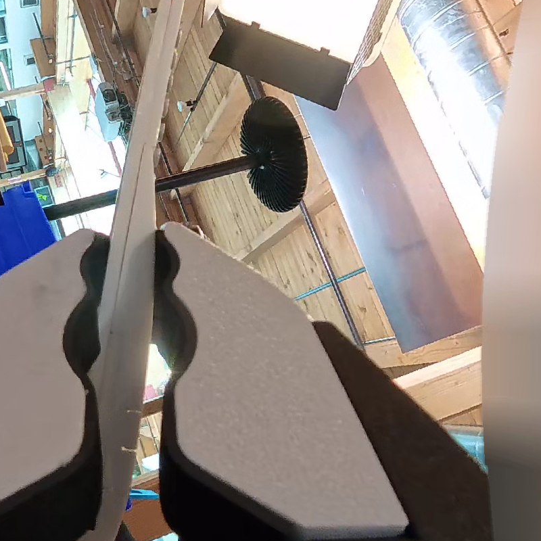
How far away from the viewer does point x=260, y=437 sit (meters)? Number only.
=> 0.076
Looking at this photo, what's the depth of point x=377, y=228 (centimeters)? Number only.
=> 260.7
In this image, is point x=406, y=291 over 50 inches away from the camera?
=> yes
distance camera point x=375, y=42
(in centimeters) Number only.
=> 84.7
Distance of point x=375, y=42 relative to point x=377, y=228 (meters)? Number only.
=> 1.790
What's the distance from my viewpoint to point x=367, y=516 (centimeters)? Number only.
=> 6.9
